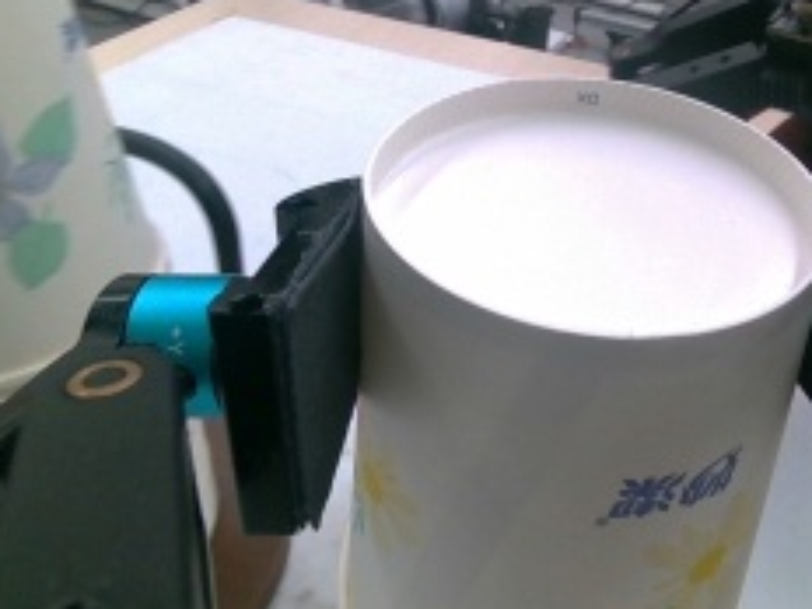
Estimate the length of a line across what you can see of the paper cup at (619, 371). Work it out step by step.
Real size ≈ 4.9 cm
Endpoints: (366, 357), (792, 381)
Apparent size = √((792 − 366)² + (381 − 357)²) = 427 px
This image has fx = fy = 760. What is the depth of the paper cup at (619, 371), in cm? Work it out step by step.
Depth = focal length × real size / apparent size = 760 × 4.9 / 427 = 8.7 cm
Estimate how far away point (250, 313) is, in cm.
7.3
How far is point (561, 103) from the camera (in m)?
0.117
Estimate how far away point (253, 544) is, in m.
0.233
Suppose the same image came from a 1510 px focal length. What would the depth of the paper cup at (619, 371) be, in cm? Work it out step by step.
Depth = focal length × real size / apparent size = 1510 × 4.9 / 427 = 17.3 cm
